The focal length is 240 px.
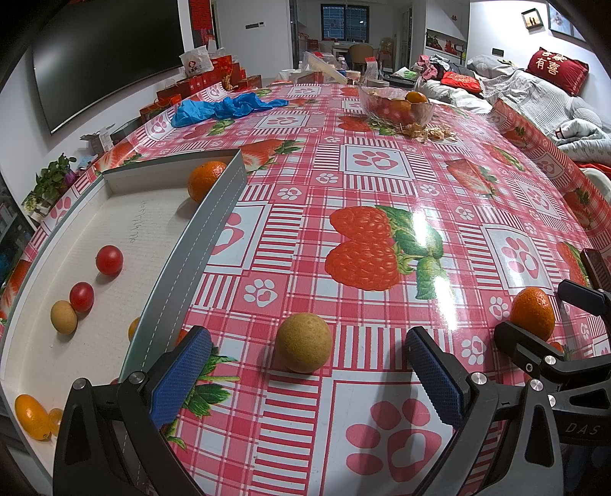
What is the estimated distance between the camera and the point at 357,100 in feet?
1.321

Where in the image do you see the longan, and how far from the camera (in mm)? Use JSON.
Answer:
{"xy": [304, 342], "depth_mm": 93}

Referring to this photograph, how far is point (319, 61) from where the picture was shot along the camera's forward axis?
0.600 m

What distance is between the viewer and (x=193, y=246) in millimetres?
129

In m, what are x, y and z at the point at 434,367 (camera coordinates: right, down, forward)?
(0.049, 0.041, 0.076)

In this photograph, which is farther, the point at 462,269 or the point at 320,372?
the point at 462,269

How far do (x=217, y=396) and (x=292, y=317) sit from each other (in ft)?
0.189

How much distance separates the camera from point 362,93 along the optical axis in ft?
0.921

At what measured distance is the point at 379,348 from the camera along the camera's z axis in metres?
0.111

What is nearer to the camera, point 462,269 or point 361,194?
point 462,269

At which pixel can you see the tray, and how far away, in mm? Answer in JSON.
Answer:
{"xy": [199, 244], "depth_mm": 134}

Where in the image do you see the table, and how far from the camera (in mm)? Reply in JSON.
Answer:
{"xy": [382, 214], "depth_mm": 173}

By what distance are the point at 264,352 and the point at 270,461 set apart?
0.057m

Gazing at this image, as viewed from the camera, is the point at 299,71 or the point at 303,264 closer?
the point at 303,264

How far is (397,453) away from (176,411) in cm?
9.8

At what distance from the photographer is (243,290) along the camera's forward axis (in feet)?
0.443

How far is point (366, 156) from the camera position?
0.232m

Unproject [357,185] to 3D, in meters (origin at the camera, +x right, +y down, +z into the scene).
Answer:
(0.044, -0.067, 0.197)

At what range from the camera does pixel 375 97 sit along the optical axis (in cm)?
27.1

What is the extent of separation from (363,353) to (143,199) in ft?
0.811
